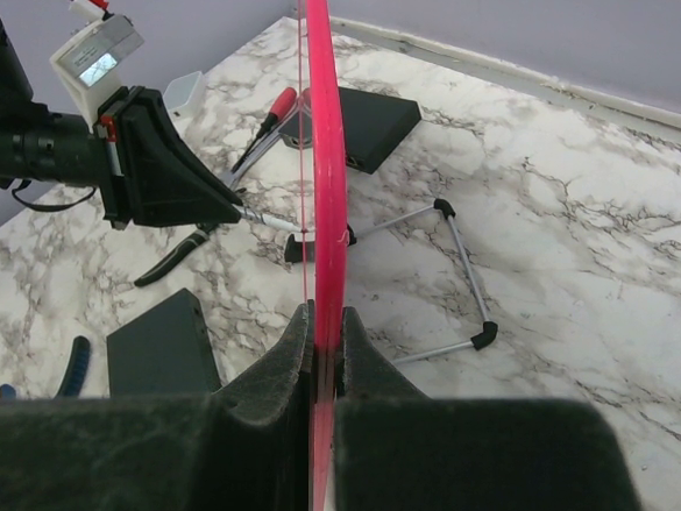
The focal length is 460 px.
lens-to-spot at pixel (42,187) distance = 0.832 metres.
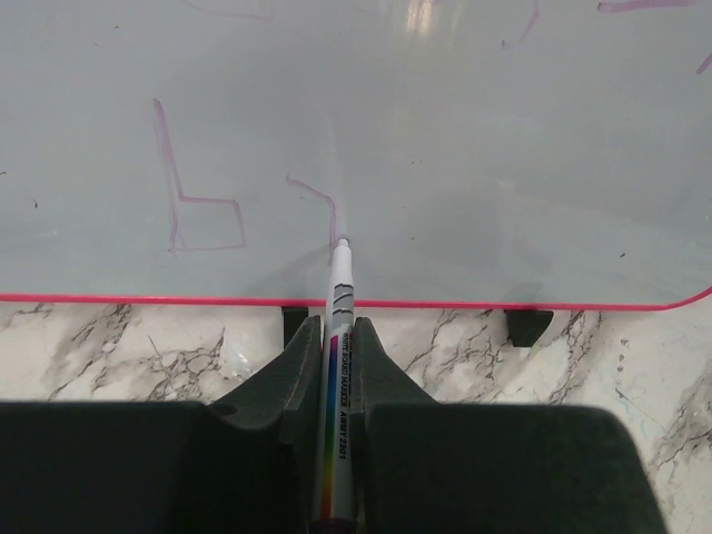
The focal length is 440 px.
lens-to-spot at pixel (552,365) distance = 0.281 metres.
